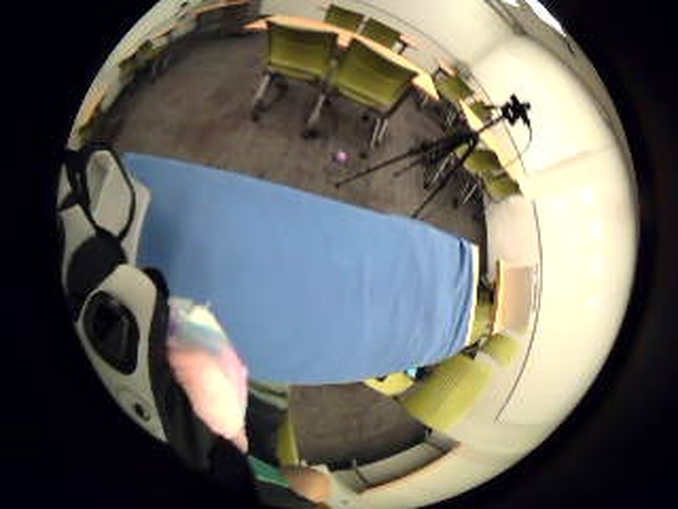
- camera-to-spot at pixel x=238, y=153 distance: 89.0 centimetres.
- distance from camera to the spot at pixel x=471, y=314: 53.6 centimetres.
- estimated 3D distance, the spot at pixel x=471, y=314 to the spot at pixel x=238, y=153: 164.2 centimetres.
- sensor-to-spot at pixel x=378, y=344 distance: 37.5 centimetres.
- depth to the spot at pixel x=429, y=128: 172.5 centimetres.
